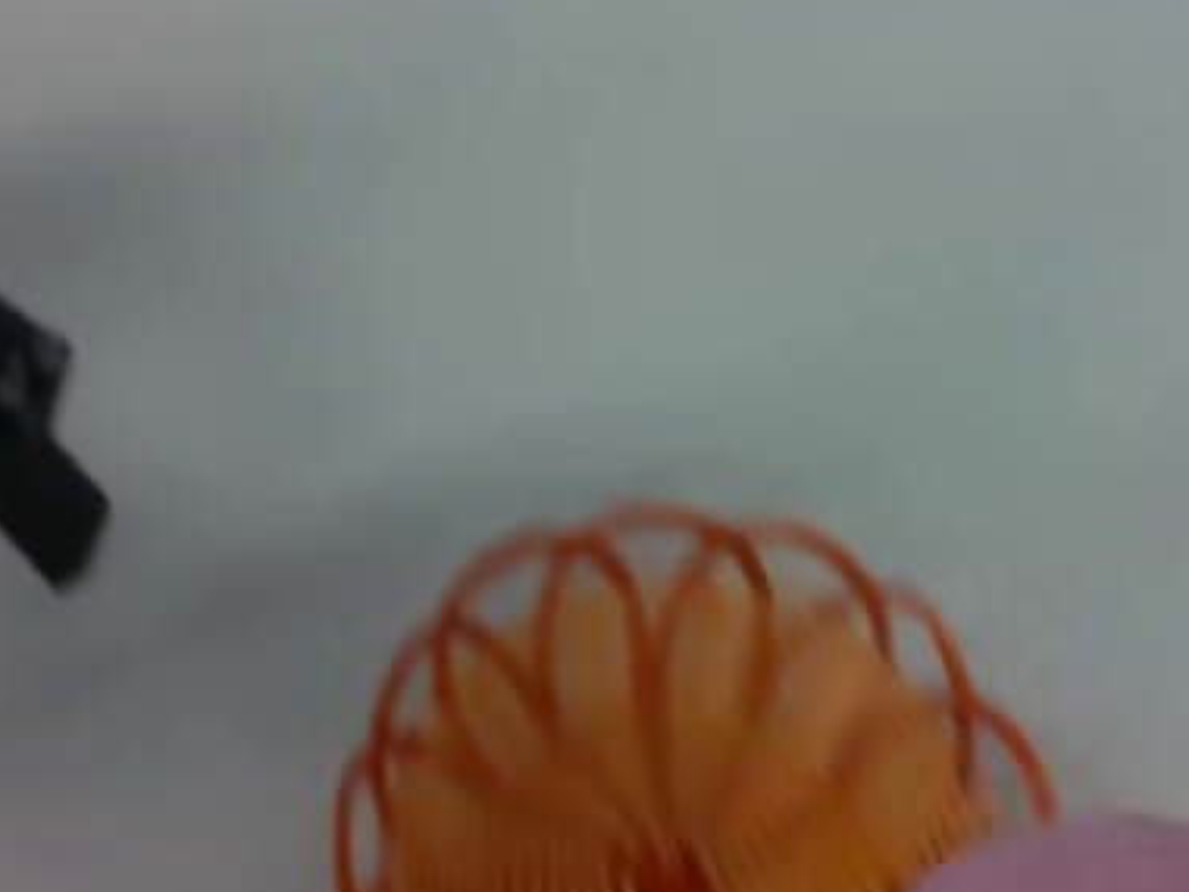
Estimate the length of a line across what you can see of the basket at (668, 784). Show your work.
True size ≈ 13.9 cm
Opposite edges: (342, 785), (1049, 785)
Size in pixels = 1049 - 342 = 707 px
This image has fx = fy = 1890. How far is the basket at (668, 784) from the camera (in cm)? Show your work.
Distance from the camera = focal length * true size / size in pixels = 1890 * 13.9 / 707 = 37.2 cm
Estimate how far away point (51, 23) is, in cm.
51.9
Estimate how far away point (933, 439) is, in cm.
43.2
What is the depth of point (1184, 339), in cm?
45.1
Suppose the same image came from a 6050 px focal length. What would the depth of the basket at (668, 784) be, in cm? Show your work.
Distance from the camera = focal length * true size / size in pixels = 6050 * 13.9 / 707 = 118.9 cm
